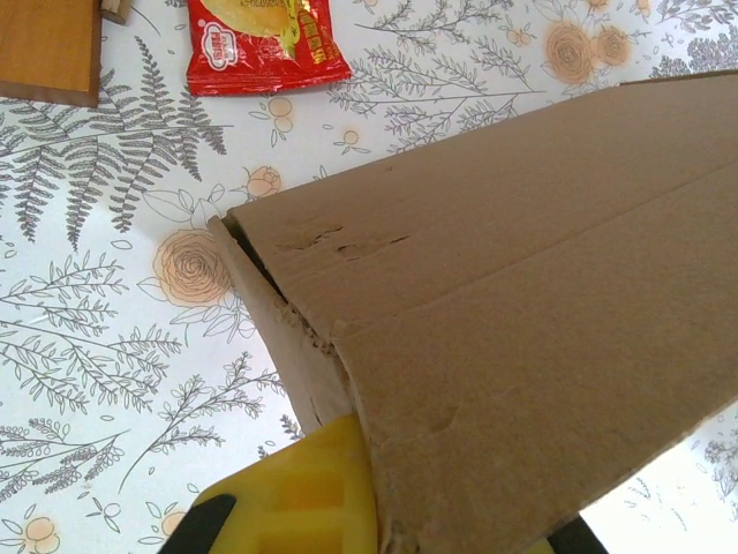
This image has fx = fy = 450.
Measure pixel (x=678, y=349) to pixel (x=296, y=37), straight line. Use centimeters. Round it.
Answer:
23 centimeters
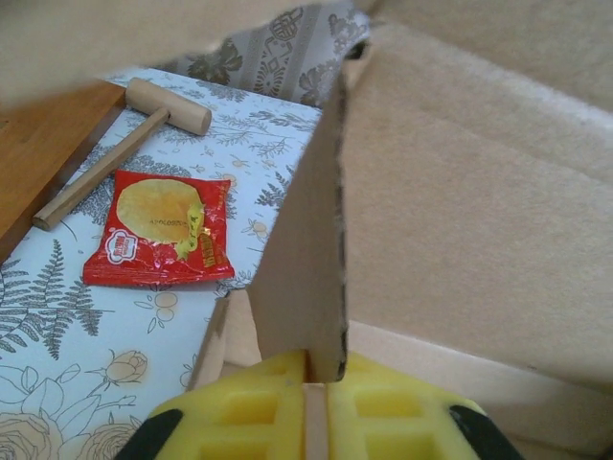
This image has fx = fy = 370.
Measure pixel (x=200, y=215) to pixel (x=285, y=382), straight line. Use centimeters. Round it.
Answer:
22 centimeters
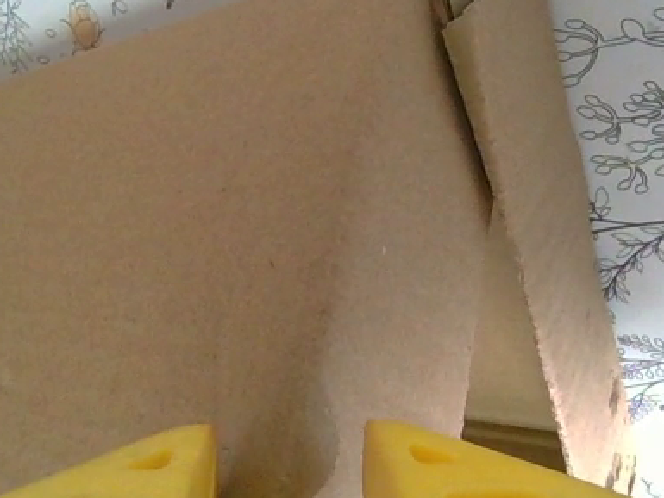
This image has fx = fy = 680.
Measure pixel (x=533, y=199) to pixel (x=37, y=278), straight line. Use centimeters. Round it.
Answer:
11 centimeters
